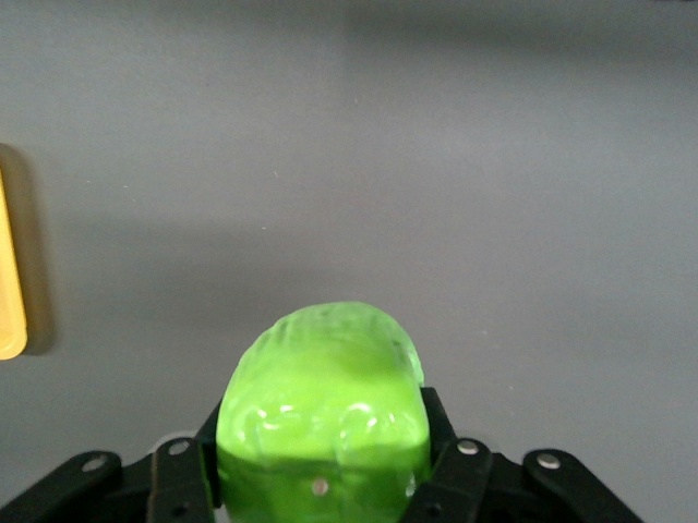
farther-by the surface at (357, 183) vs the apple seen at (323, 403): 36 cm.
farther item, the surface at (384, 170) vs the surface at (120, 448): The surface at (120, 448).
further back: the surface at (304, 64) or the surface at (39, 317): The surface at (39, 317).
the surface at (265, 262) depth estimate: 50 cm.
